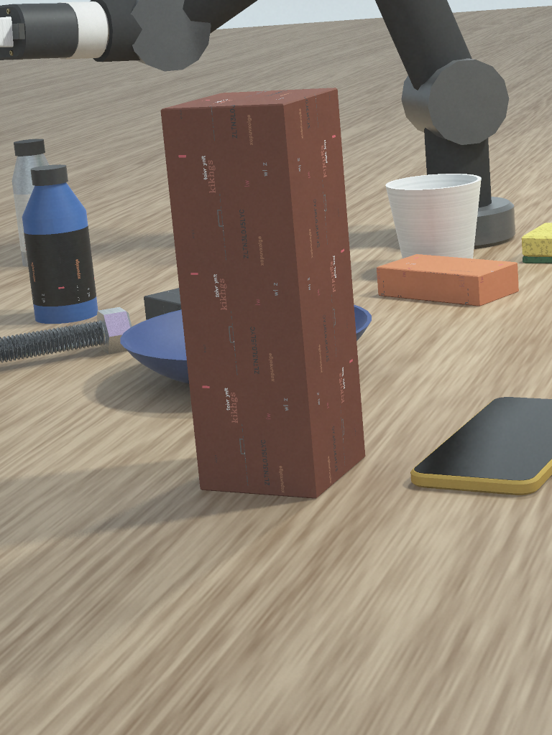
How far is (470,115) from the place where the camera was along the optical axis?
1.47 meters

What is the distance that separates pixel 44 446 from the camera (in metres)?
1.00

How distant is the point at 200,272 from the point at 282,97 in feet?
0.34

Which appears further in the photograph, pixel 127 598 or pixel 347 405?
pixel 347 405

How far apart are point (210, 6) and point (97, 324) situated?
1.337 feet

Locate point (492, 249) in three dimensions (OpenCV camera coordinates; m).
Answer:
(0.202, -0.110, 1.485)

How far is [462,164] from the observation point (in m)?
1.49

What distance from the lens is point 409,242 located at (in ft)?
4.54

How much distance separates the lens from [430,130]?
58.83 inches

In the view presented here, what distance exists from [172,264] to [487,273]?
0.39 meters

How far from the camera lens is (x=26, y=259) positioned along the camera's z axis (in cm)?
160.2

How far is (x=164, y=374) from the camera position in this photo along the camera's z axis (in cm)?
108.5

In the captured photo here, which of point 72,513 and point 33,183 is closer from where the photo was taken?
point 72,513

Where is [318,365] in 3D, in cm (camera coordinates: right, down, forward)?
(2.3, -0.1, 86.1)

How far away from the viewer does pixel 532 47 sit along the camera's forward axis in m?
3.77

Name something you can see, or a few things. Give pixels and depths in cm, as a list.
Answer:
- bottle (58, 250): 132.3 cm
- phone (494, 451): 89.2 cm

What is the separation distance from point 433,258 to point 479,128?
7.45 inches

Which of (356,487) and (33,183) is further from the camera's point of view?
(33,183)
